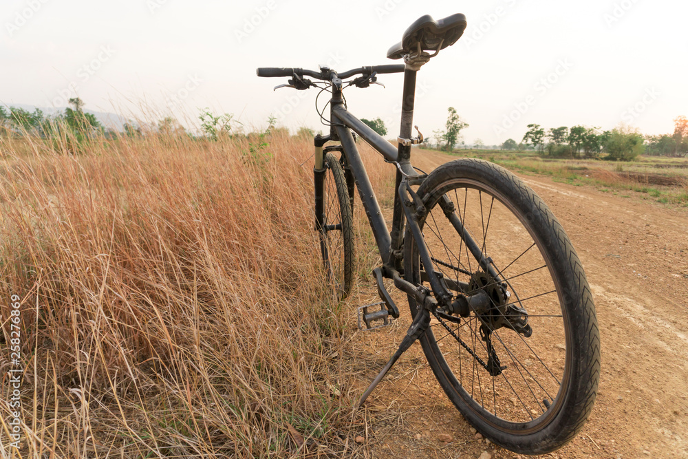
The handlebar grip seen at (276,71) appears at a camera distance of 37 in.
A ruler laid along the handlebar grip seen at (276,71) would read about 4 in.
